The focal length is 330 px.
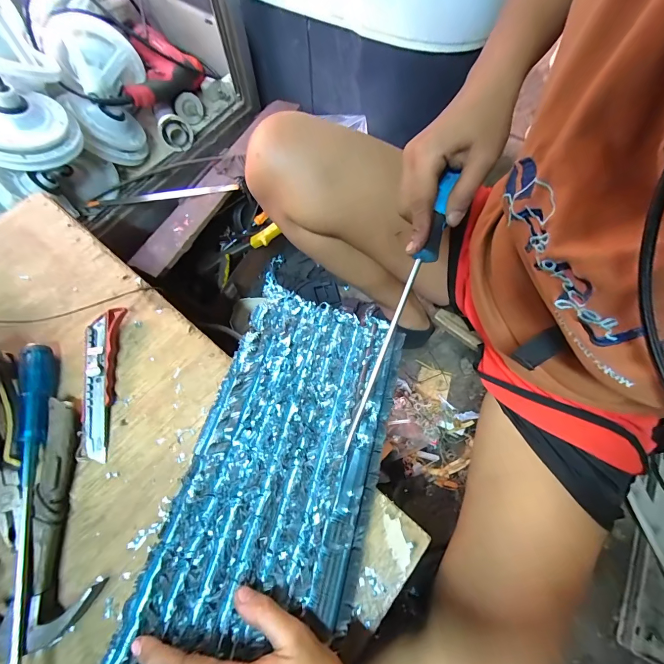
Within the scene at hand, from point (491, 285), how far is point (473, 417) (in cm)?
37.6

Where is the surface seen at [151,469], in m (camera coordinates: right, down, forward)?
(-0.178, 0.135, 0.326)

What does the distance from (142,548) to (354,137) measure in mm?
488

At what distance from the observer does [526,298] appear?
33.4 cm

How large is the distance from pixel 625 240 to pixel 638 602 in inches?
27.35

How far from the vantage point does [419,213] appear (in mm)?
277

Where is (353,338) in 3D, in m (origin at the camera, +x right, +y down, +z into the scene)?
(0.024, 0.007, 0.371)

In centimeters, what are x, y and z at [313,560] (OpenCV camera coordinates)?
(-1.5, 19.1, 27.7)

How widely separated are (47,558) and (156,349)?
20.2 centimetres

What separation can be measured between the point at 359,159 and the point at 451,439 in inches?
20.74

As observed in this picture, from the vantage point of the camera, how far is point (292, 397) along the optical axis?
331mm

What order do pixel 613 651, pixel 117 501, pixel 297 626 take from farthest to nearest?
pixel 613 651, pixel 117 501, pixel 297 626

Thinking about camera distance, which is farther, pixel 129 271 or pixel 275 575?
pixel 129 271

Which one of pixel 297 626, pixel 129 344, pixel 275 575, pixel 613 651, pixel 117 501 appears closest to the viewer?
pixel 297 626

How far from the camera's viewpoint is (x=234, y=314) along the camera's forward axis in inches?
26.54

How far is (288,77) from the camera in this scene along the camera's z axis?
73.3 centimetres

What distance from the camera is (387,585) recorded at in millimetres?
297

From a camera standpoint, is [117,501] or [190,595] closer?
[190,595]

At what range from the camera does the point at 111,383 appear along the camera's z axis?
34.8cm

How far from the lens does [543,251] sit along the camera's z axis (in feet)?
0.75

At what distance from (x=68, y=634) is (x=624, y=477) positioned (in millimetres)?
576

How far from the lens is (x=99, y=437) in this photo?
0.33 m

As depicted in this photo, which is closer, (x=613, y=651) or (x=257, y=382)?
(x=257, y=382)
